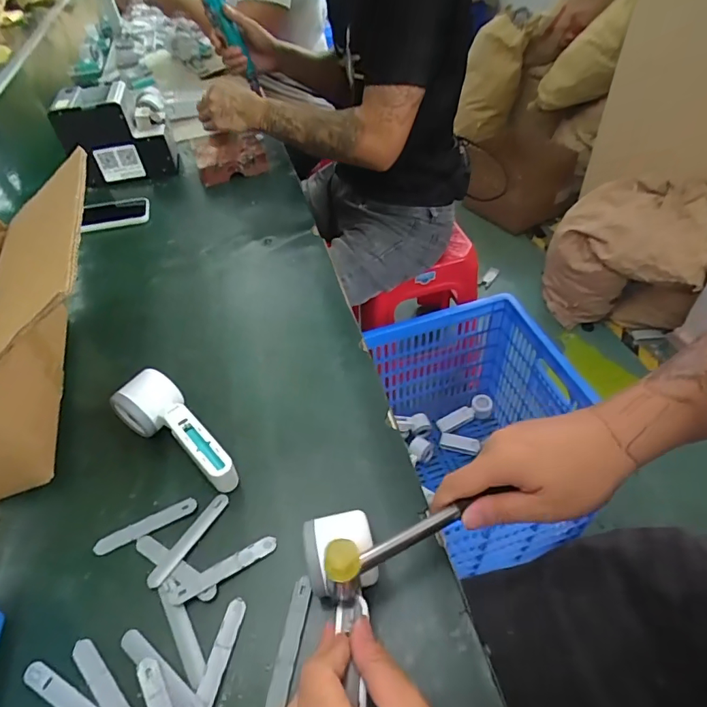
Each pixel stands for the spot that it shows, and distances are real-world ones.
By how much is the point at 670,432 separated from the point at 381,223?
782mm

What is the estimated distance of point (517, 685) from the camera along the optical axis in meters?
0.40

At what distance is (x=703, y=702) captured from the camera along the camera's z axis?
0.35 m

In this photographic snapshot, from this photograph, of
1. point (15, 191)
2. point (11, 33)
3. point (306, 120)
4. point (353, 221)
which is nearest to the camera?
point (306, 120)

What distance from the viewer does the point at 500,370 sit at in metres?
1.28

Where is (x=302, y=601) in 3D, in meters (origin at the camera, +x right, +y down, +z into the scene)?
(-0.042, 0.208, 0.390)

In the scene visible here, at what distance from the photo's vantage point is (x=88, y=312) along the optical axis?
2.135 ft

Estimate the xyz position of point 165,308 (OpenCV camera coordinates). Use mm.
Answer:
(-269, -65, 667)

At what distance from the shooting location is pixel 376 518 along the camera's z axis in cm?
43.7

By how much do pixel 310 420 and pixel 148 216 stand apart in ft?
1.74

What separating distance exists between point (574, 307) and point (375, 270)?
888 mm

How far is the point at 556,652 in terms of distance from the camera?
40.2 centimetres

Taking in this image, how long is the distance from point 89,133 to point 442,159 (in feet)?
2.29

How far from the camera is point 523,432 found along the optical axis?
0.38m

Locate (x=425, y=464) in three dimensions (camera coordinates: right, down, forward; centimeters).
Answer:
(19.7, 30.3, 127.9)

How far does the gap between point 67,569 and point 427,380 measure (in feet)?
3.17

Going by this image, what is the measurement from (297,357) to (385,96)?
46.2 centimetres

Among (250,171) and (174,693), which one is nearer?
(174,693)

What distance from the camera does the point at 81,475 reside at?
493mm

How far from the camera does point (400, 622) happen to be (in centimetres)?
37.7

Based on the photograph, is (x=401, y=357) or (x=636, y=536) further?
(x=401, y=357)

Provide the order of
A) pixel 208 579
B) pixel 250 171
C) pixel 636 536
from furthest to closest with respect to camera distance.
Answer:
1. pixel 250 171
2. pixel 636 536
3. pixel 208 579

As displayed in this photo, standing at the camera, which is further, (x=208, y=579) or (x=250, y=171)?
(x=250, y=171)
